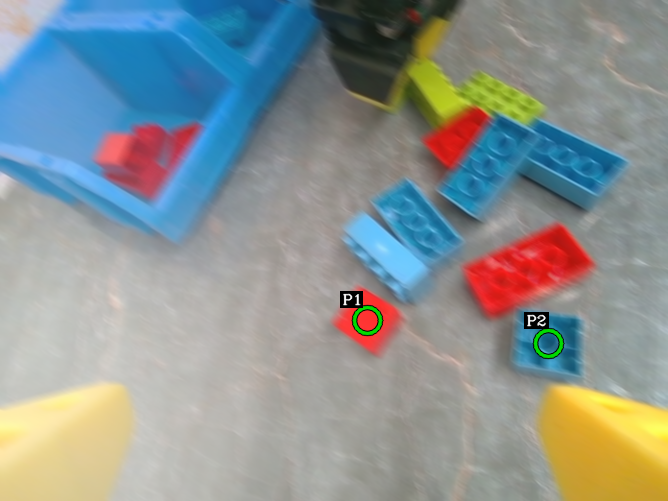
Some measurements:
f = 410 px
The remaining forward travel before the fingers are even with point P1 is 14.8 cm.
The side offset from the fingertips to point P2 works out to 12.0 cm to the right.
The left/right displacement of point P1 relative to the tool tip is 2.1 cm to the right.
